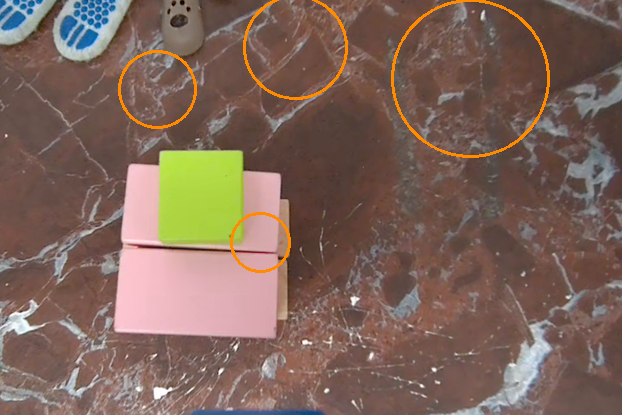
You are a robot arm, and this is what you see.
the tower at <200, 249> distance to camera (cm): 16.6
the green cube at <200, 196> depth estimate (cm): 15.3
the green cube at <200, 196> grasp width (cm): 2.9
